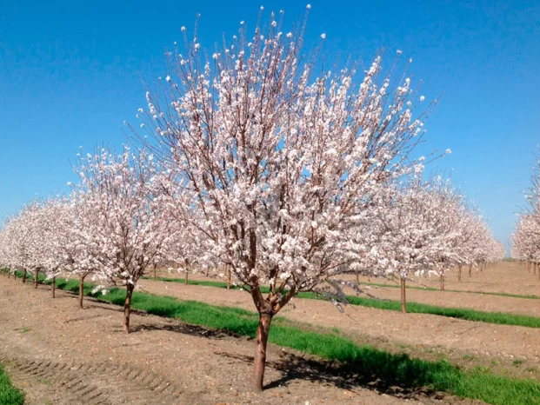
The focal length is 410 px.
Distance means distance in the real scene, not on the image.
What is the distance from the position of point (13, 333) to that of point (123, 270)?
6.10 m

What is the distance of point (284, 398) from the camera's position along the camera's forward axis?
28.2ft

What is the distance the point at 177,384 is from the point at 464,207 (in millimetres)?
35746

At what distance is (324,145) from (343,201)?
1.10m

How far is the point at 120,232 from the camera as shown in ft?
48.5

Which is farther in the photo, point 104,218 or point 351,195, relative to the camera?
point 104,218

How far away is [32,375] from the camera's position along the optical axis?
1100 cm

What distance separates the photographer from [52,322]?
18.0m

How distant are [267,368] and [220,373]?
4.96ft

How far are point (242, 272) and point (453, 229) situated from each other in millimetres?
23561

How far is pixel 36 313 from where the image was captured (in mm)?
20840

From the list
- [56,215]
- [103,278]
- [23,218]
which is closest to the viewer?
[103,278]

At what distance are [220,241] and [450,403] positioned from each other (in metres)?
6.93

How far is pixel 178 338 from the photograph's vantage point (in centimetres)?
1467

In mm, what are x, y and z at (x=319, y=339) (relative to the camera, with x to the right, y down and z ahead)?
(1815, 5024, 14968)

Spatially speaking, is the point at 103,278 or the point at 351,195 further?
the point at 103,278

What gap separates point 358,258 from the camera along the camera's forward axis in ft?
23.6

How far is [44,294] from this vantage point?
29878 mm

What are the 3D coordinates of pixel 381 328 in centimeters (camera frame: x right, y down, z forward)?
(481, 548, 1772)

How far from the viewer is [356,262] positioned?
7.35 metres

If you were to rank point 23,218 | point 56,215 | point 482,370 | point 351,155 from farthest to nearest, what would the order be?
point 23,218
point 56,215
point 482,370
point 351,155

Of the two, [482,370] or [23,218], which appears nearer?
[482,370]

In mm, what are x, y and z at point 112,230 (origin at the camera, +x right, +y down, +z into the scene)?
(-5821, 1042, 14903)
